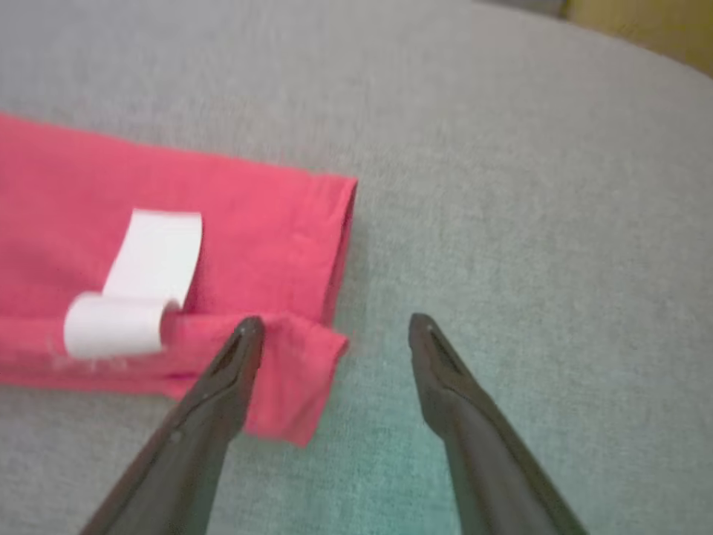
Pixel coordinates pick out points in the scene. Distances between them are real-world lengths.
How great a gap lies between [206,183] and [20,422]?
0.11 m

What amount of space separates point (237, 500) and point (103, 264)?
0.09m

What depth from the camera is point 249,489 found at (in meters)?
0.12

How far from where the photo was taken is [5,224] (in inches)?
4.73

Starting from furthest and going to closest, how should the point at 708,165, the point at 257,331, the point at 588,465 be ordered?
the point at 708,165
the point at 588,465
the point at 257,331

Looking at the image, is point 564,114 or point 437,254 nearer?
point 437,254

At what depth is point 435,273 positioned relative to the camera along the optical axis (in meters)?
0.15

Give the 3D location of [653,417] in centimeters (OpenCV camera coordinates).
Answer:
(12.0, 6.1, 14.8)

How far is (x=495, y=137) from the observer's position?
0.625 feet

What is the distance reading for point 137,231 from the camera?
0.416ft

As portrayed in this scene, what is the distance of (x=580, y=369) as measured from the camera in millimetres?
150

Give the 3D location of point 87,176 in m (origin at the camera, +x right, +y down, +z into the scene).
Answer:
(-0.102, -0.035, 0.132)

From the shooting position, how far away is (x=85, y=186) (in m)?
0.13

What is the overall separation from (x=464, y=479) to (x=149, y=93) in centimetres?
19.6

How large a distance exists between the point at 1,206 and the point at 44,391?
6.9 centimetres

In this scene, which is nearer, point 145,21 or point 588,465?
point 588,465

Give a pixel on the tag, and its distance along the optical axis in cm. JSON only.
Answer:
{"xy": [150, 260], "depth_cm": 12.1}

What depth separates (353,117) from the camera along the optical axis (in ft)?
0.59
